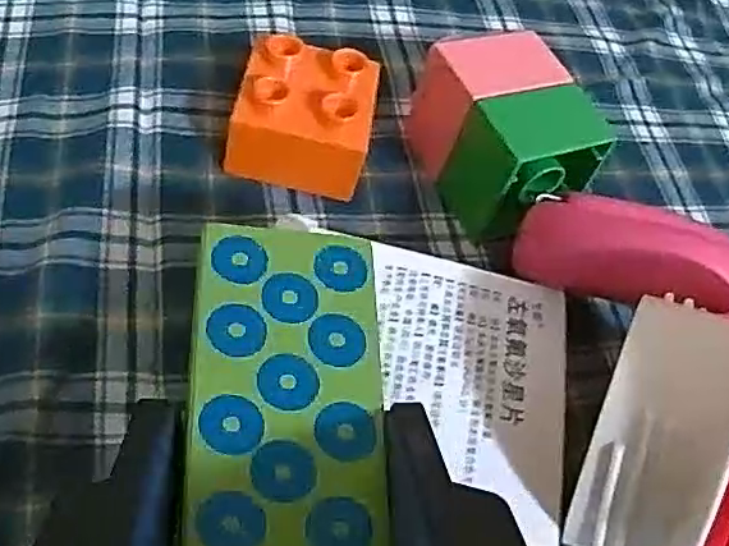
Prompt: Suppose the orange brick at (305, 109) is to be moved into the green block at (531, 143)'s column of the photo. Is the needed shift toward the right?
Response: Yes.

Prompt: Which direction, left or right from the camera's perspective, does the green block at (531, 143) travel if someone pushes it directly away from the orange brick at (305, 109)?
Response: Right.

